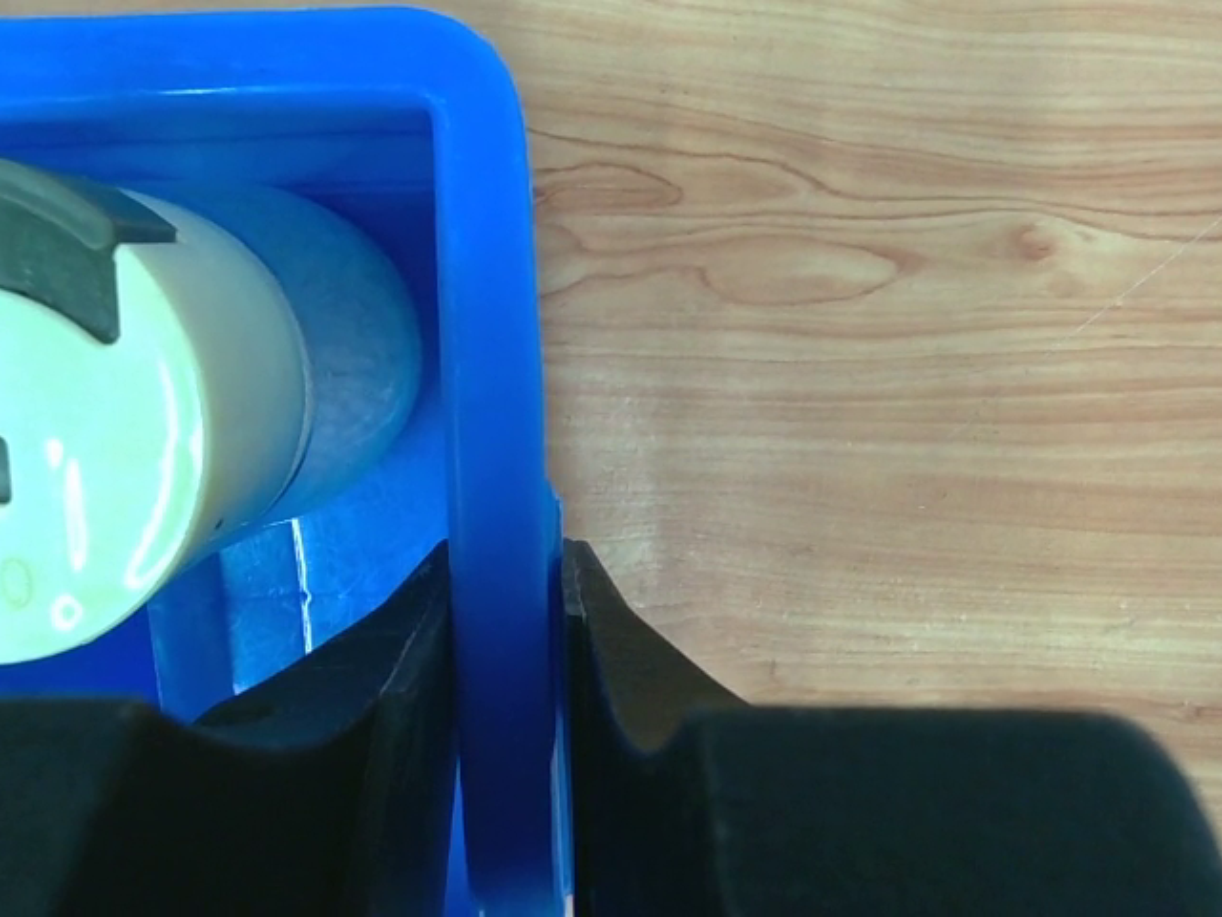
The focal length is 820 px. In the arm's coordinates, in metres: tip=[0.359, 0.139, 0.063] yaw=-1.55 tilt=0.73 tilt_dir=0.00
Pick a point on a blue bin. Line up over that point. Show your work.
Blue bin: at (350, 106)
Where the gripper would land: (520, 512)
Error right in the image ≈ -0.021 m
Error up in the image ≈ 0.071 m
Image right, in the arm's axes = (cos(yaw), sin(yaw)) = (cos(-1.55), sin(-1.55)) = (0.021, -1.000)
Image up, in the arm's axes = (-sin(yaw), cos(yaw)) = (1.000, 0.021)
Move = error right × image right + error up × image up = -0.021 × (0.021, -1.000) + 0.071 × (1.000, 0.021) = (0.071, 0.022) m
Target = tip + move = (0.359, 0.139) + (0.071, 0.022) = (0.430, 0.161) m
Length of the move = √(0.071² + 0.022²) = 0.074 m
Lined up to begin with (within 0.02 m)? 0.074 ≥ 0.02, so no
